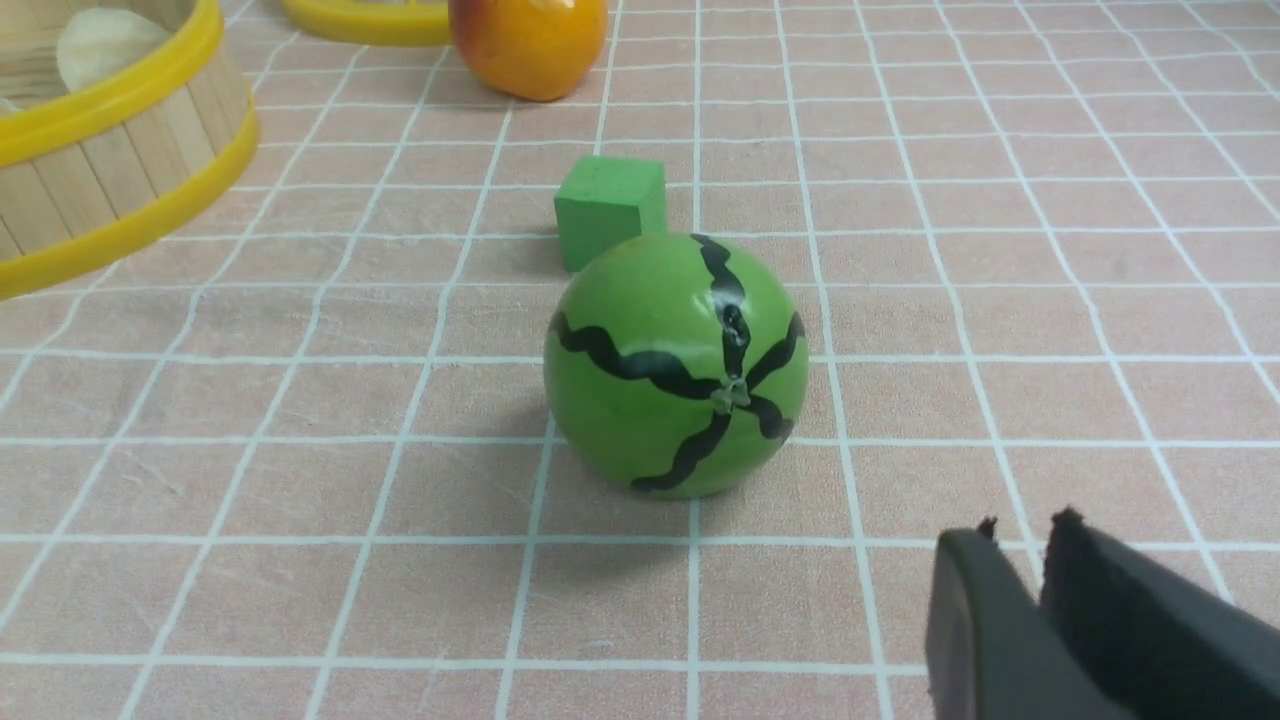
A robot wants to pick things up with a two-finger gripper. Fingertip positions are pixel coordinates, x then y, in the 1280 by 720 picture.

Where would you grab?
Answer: [[526, 361], [830, 369]]

